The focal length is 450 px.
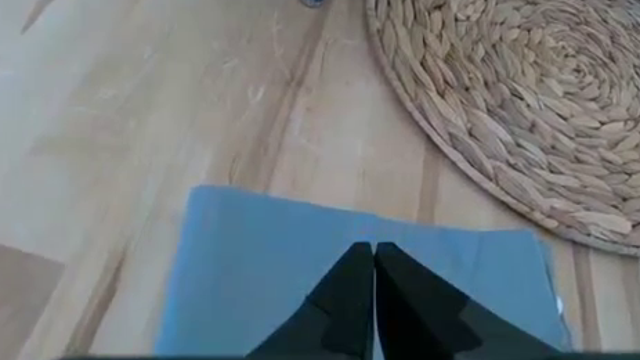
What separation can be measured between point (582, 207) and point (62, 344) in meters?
0.313

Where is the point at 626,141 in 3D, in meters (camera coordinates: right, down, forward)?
(0.241, -0.030, 0.346)

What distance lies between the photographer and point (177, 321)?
0.676ft

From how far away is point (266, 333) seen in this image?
21.3cm

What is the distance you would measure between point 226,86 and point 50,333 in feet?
0.534

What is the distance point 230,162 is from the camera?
0.256 meters

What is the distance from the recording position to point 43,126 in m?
0.238

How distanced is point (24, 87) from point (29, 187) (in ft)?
0.204

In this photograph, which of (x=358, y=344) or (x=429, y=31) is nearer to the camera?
(x=358, y=344)

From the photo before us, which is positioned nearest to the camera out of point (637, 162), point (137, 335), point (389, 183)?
point (137, 335)

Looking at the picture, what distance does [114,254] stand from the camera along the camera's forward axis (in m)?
0.215

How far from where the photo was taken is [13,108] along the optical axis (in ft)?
0.783

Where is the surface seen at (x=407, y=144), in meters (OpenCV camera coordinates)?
(0.057, -0.023, 0.297)

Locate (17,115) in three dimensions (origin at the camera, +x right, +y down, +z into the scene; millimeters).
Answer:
(-157, -33, 237)

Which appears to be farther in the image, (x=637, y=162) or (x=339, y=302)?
(x=637, y=162)

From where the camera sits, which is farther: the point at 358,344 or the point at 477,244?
the point at 477,244

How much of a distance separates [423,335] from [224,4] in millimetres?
301

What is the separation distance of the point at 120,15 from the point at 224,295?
0.629ft

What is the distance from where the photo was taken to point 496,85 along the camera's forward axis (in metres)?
0.338

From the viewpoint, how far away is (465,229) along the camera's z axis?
27.5 centimetres

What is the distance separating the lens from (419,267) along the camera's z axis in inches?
3.53

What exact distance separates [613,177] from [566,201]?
0.184ft

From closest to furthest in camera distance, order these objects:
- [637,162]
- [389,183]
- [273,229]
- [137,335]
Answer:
[137,335] < [273,229] < [389,183] < [637,162]
